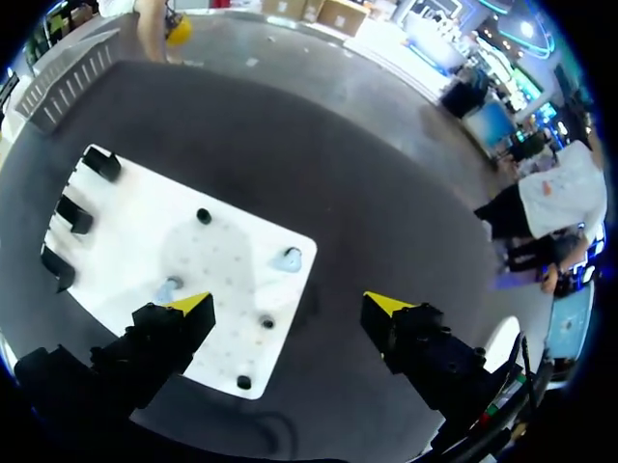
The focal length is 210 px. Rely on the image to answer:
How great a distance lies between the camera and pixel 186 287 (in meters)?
0.141

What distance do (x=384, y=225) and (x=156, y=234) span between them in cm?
22.4

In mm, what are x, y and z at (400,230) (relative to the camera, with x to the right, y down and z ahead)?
(118, 6, 212)

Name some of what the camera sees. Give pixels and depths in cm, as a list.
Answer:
- earbud (288, 258): 15.7 cm

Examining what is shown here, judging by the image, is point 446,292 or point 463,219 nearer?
point 446,292

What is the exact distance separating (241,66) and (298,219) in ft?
0.851

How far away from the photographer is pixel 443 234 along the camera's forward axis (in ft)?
0.751

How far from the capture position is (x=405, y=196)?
0.746 ft

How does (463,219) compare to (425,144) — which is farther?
(425,144)

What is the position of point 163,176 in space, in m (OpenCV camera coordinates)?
(-0.129, -0.048, 0.164)

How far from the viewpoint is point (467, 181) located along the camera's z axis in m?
0.328

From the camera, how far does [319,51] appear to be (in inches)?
12.65

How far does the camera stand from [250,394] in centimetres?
12.7

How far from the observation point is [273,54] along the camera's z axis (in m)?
0.270

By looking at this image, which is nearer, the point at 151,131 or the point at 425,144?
the point at 151,131

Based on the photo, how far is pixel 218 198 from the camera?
17.3cm

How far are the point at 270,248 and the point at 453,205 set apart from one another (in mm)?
282

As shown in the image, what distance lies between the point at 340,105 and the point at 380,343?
0.939 feet
